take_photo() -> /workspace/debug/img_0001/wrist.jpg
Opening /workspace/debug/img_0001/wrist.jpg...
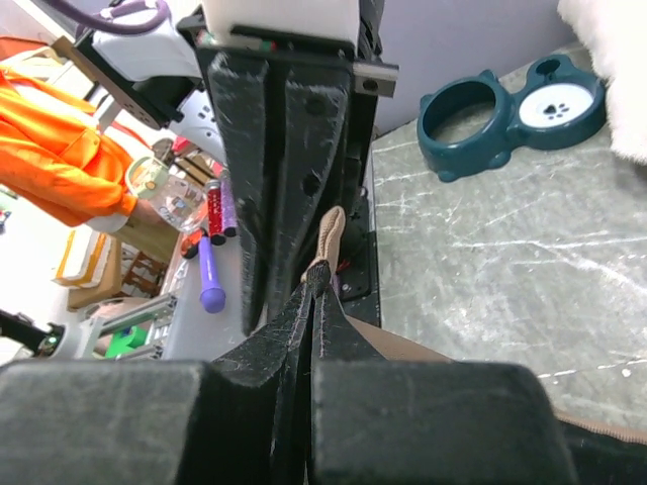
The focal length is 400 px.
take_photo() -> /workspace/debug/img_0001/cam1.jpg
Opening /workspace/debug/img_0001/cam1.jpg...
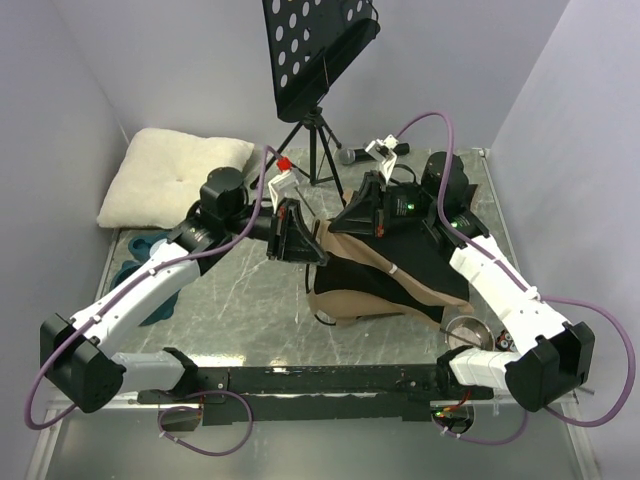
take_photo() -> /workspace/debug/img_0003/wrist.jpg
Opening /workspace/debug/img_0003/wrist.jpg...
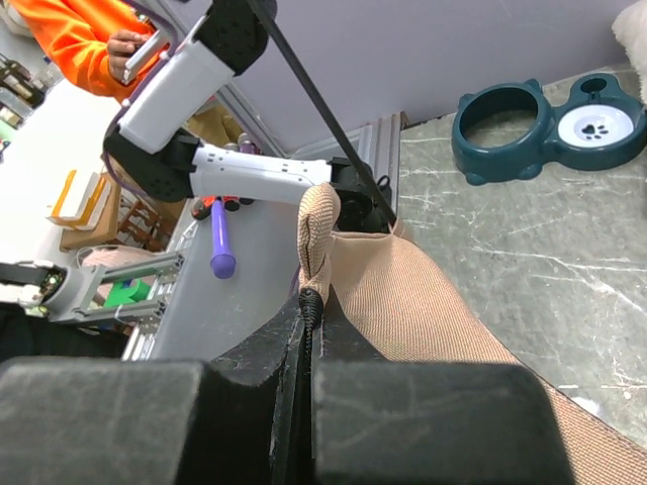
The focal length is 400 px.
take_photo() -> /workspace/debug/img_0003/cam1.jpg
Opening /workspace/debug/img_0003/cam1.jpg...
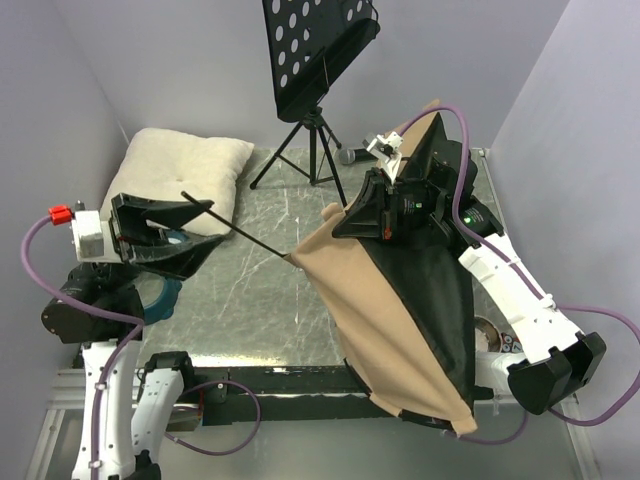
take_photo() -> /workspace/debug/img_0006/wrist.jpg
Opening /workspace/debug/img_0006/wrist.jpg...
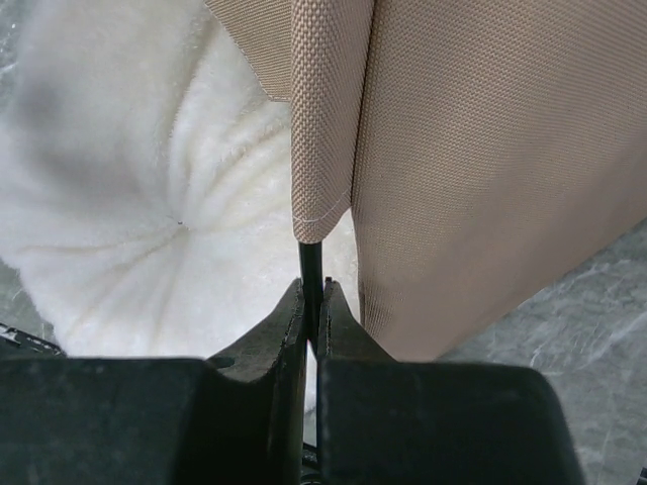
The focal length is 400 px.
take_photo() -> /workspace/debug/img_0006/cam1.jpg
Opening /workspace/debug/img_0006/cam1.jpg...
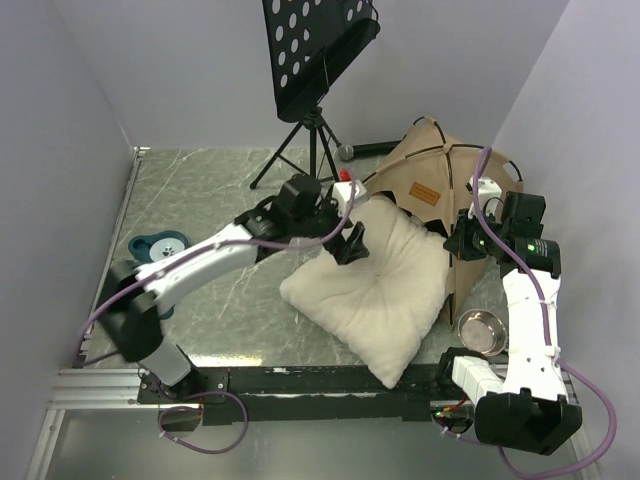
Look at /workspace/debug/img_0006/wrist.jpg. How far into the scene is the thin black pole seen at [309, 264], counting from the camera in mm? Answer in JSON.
{"result_mm": 120}
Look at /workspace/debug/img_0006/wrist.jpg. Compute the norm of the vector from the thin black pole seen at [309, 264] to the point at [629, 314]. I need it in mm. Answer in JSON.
{"result_mm": 327}
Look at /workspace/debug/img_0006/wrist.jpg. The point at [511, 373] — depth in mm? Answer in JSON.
{"result_mm": 33}
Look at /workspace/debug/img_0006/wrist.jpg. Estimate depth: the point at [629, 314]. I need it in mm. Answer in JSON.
{"result_mm": 322}
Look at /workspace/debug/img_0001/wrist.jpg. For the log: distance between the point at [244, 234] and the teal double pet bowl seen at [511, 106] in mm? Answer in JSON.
{"result_mm": 536}
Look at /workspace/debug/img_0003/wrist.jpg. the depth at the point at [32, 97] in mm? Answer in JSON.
{"result_mm": 2249}
